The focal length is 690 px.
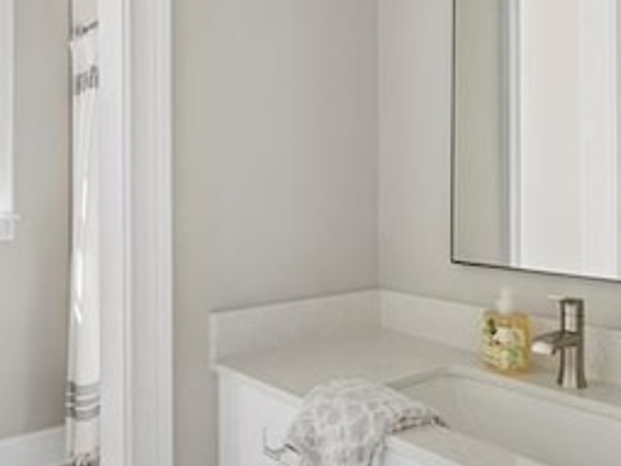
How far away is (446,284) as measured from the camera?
5.77 feet

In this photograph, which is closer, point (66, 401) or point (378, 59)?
point (378, 59)

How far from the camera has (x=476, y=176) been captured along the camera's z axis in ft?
5.51

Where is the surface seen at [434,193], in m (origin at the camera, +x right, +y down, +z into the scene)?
(0.30, -0.10, 1.77)

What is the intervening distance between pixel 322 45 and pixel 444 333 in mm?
771

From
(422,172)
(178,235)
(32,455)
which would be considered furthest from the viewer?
(32,455)

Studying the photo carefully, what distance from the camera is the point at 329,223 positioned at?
1770mm

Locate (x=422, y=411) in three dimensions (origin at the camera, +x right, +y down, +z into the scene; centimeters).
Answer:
(18, 30, 122)

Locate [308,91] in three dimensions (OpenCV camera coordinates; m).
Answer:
(-0.01, -0.35, 1.70)

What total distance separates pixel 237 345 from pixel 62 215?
5.29ft

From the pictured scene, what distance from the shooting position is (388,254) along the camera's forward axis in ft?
6.17

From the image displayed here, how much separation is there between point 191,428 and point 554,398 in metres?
0.74

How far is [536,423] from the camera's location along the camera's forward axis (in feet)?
4.66

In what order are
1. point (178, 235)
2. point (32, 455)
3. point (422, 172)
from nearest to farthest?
point (178, 235) → point (422, 172) → point (32, 455)

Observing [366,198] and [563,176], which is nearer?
[563,176]

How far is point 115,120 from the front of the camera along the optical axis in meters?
1.36

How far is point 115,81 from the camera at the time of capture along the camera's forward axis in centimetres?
135

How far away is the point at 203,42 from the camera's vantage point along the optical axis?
148cm

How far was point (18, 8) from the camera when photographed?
2.67m

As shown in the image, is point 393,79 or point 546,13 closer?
point 546,13

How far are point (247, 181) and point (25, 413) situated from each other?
1.84 metres

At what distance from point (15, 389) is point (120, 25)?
1.98 metres

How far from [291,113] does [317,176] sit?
0.18m
